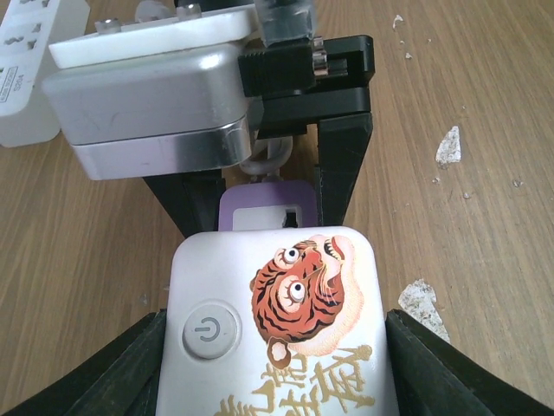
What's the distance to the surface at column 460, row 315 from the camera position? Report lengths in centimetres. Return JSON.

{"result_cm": 16.3}

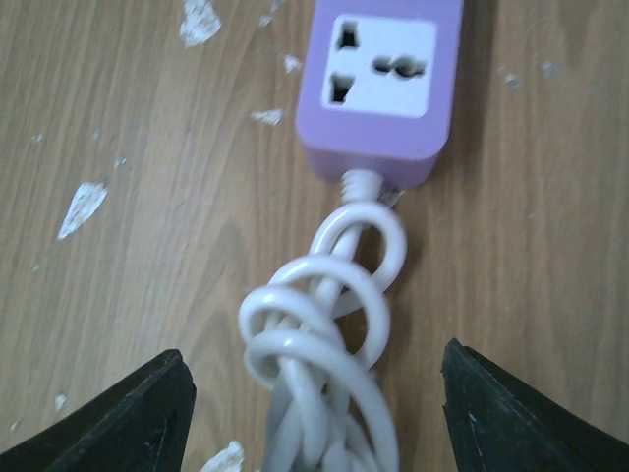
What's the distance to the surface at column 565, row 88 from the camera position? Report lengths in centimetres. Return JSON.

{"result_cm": 14.8}

